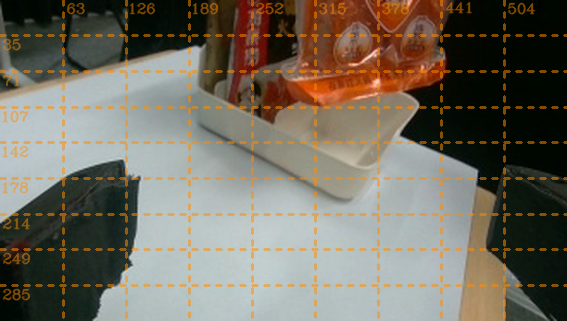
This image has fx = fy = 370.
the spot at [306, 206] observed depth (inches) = 14.9
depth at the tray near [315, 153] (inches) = 14.8
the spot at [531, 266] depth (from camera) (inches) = 3.0
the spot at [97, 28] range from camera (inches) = 88.3
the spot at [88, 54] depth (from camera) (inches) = 76.3
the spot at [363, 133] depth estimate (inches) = 18.9
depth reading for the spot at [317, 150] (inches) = 14.7
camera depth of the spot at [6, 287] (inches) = 2.0
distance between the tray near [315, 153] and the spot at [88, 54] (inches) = 77.4
